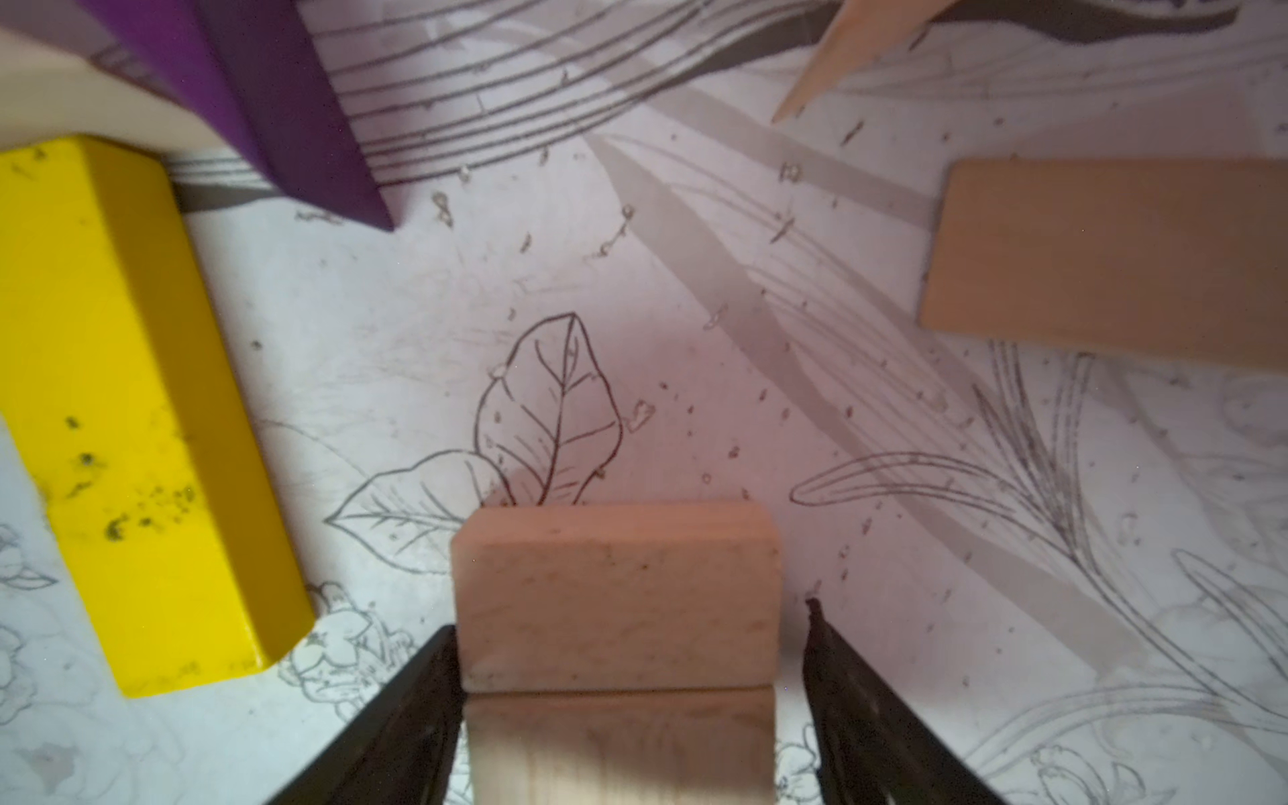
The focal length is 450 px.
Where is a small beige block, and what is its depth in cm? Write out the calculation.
Position in the image: (601, 596)
Edge pixels: (456, 602), (781, 592)
Size in the image = √((781 - 456)² + (602 - 592)²) = 325 px
Real size ≈ 5.9 cm
Depth = focal length × real size / size in the image = 450 × 5.9 / 325 = 8.2 cm
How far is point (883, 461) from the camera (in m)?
0.093
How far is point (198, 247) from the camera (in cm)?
8.7
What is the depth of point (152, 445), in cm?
7.8
